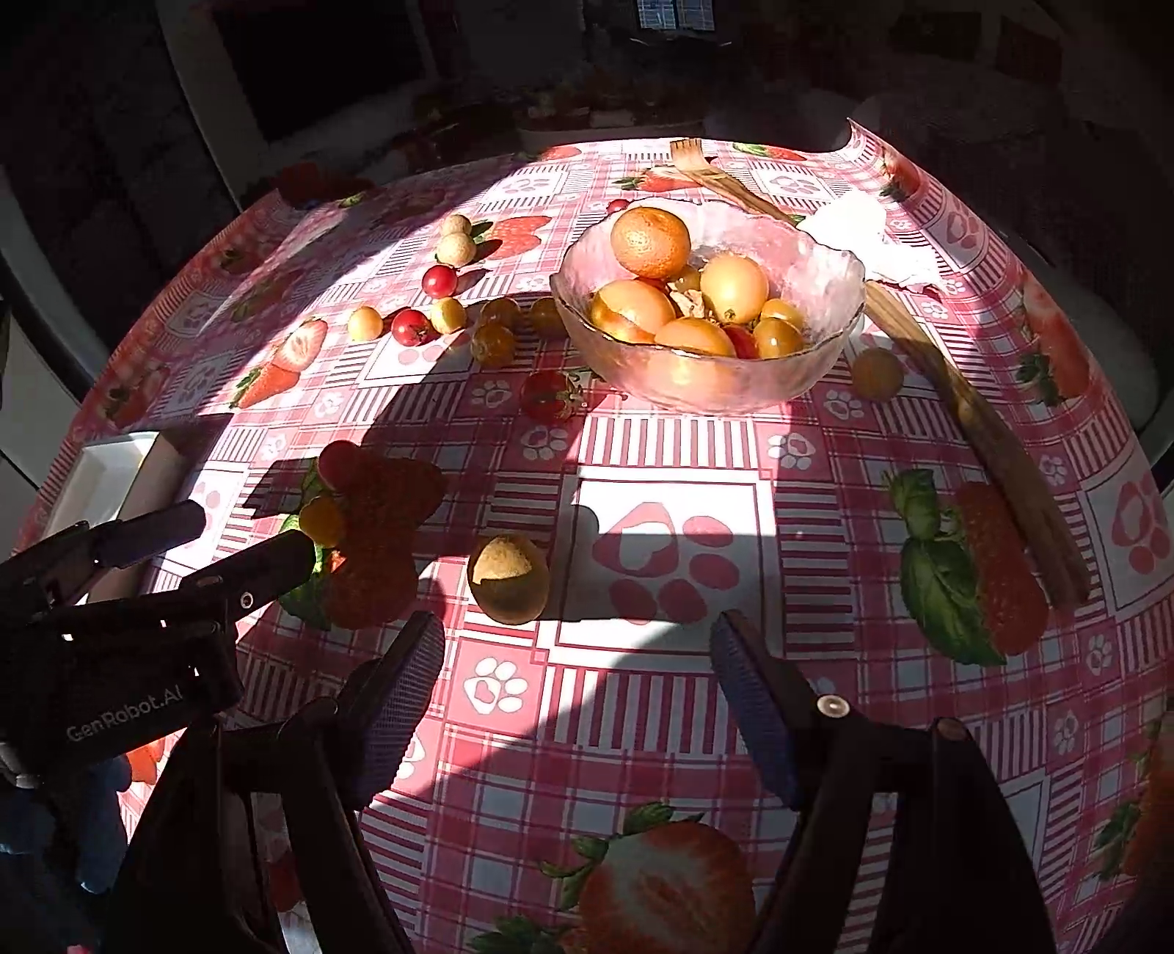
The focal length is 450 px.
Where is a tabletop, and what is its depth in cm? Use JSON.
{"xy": [660, 696], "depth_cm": 12.4}
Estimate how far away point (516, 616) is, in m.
0.130
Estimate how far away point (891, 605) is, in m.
0.123
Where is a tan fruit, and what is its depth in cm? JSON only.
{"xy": [508, 580], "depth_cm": 12.6}
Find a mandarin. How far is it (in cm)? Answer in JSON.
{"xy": [651, 241], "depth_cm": 17.1}
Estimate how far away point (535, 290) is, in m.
0.243
